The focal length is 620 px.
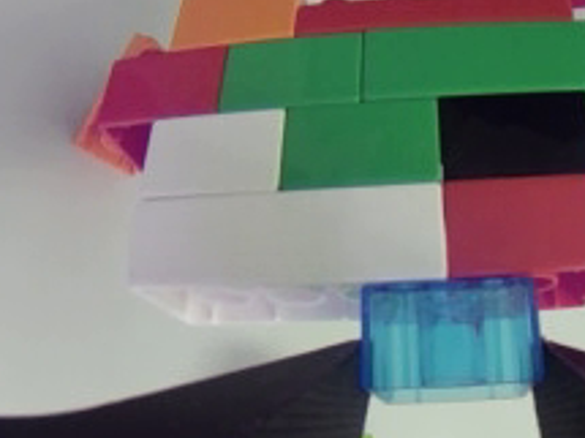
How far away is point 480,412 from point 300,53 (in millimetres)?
282

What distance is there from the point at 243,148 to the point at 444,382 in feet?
0.182

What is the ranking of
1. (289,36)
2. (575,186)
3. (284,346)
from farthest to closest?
(284,346), (289,36), (575,186)

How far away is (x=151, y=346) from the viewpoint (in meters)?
0.250

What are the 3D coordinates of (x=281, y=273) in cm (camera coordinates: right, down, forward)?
(-0.2, 1.0, 11.0)

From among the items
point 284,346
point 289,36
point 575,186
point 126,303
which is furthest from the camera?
point 284,346

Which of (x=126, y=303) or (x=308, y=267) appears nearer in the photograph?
(x=308, y=267)

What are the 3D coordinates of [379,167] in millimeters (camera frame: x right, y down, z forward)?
(15, -9, 108)

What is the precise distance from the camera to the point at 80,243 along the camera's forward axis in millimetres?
249

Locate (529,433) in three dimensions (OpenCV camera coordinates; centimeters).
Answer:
(14.1, 13.7, 35.0)

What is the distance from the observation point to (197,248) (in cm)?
11.4

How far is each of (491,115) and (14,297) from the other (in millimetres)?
195

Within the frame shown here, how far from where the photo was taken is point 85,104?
271 mm

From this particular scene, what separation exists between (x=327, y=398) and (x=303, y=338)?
212 millimetres

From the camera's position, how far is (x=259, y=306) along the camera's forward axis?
12.3 cm

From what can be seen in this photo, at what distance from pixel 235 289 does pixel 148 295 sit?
0.020 meters

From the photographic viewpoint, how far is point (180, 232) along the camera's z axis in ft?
0.379

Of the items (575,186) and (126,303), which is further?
(126,303)

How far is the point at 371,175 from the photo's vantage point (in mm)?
108

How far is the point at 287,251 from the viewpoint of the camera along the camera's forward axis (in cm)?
11.0

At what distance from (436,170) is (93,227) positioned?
0.186 m

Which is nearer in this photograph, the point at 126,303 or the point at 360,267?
the point at 360,267

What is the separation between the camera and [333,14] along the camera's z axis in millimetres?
119
